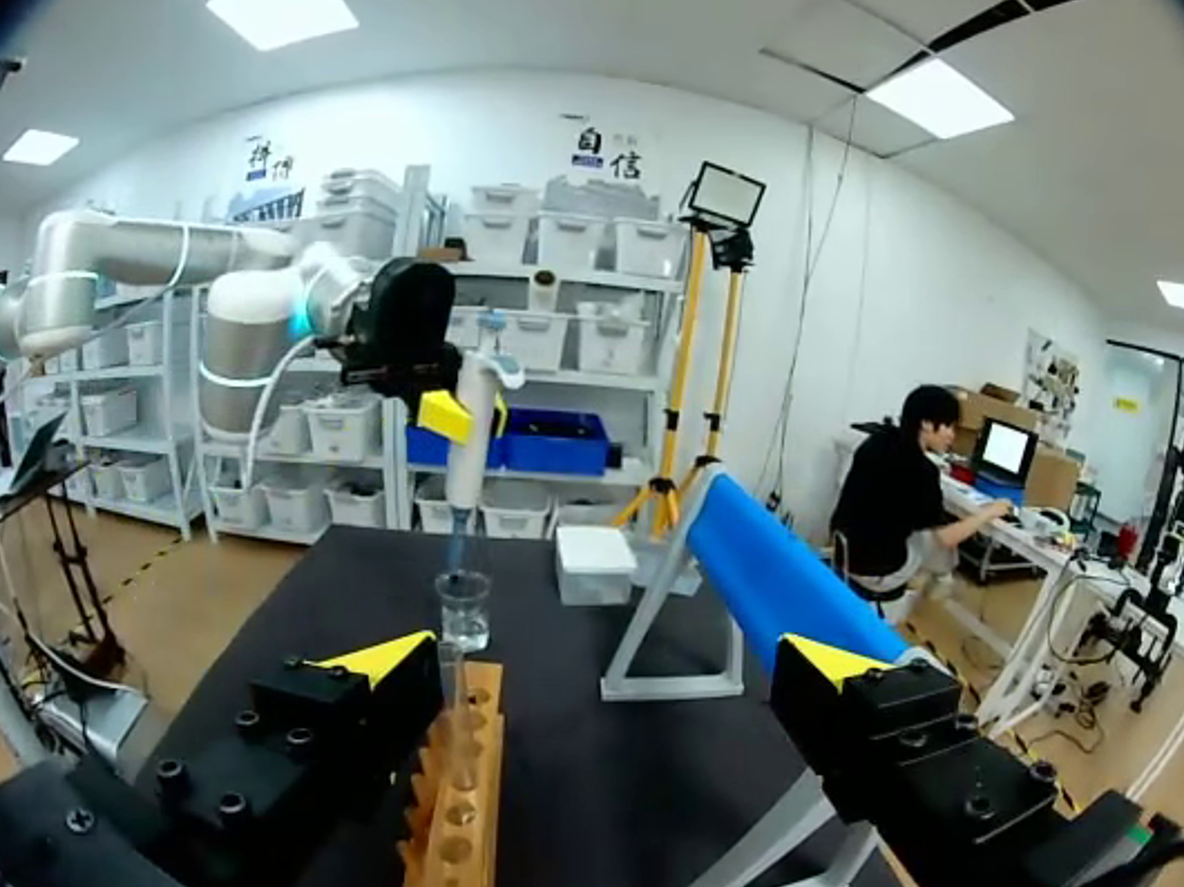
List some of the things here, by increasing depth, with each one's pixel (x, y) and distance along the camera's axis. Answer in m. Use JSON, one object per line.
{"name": "white storage bin", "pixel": [595, 566], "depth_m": 0.651}
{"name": "white storage bin", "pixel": [367, 231], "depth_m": 1.646}
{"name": "white storage bin", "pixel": [485, 199], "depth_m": 1.700}
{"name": "white storage bin", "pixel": [347, 425], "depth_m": 1.715}
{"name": "white storage bin", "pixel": [537, 340], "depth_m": 1.755}
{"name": "white storage bin", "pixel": [566, 242], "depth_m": 1.758}
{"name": "white storage bin", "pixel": [494, 237], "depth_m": 1.758}
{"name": "white storage bin", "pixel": [646, 249], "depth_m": 1.760}
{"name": "white storage bin", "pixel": [237, 508], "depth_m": 1.807}
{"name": "blue plastic bin", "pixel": [423, 445], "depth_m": 1.833}
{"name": "white storage bin", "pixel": [613, 340], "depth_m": 1.848}
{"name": "white storage bin", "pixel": [291, 506], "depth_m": 1.872}
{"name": "blue plastic bin", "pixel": [539, 441], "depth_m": 1.880}
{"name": "white storage bin", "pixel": [354, 506], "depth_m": 1.919}
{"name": "white storage bin", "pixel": [510, 508], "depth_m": 2.161}

